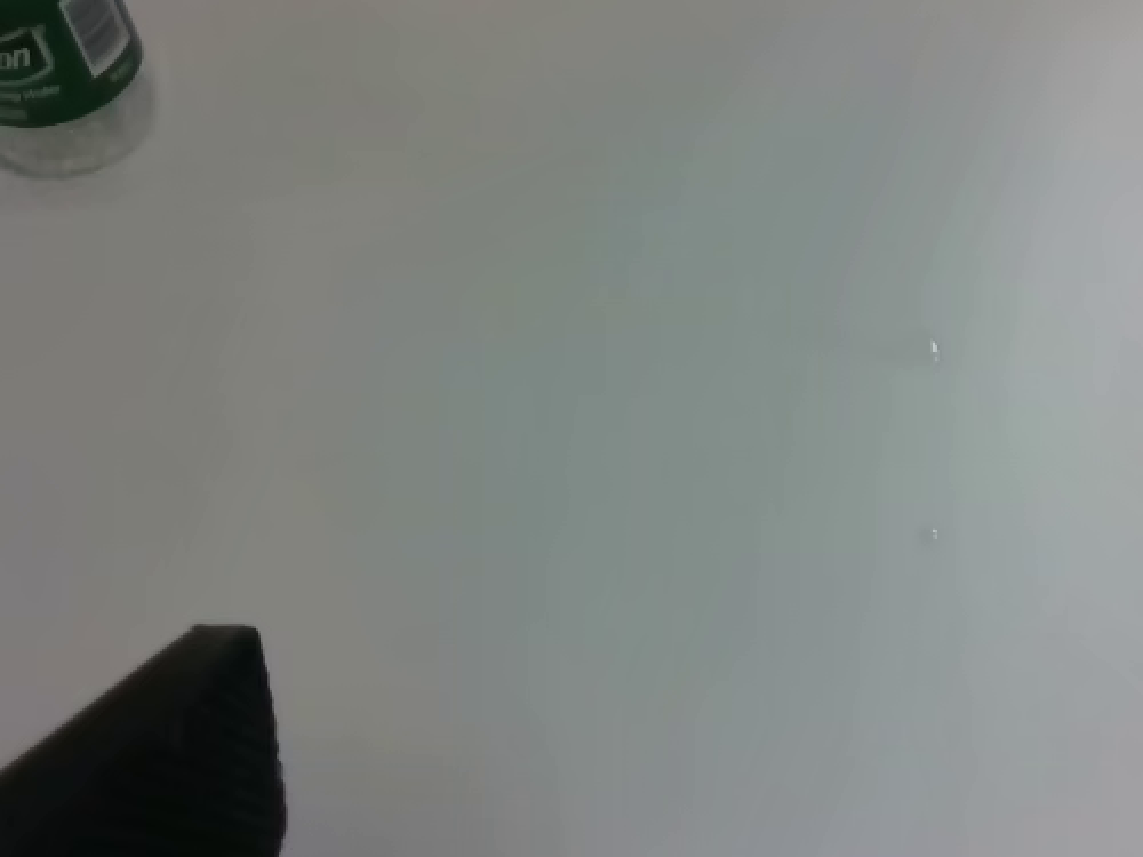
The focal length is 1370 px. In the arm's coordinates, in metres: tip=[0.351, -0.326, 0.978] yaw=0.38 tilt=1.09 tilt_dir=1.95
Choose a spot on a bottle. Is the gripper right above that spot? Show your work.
Bottle: at (74, 78)
Going straight down, the gripper lands: below the image
Error right in the image ≈ -0.207 m
Error up in the image ≈ 0.304 m
Image right, in the arm's axes = (cos(yaw), sin(yaw)) = (cos(0.38), sin(0.38)) = (0.929, 0.371)
Image up, in the arm's axes = (-sin(yaw), cos(yaw)) = (-0.371, 0.929)
Move = error right * image right + error up * image up = -0.207 * (0.929, 0.371) + 0.304 * (-0.371, 0.929) = (-0.305, 0.206) m
New position = tip + move = (0.351, -0.326) + (-0.305, 0.206) = (0.046, -0.120) m
Distance to move = sqrt((-0.305)^2 + 0.206^2) = 0.368 m
Lined up (within 0.02 m)? 0.368 >= 0.02, so no
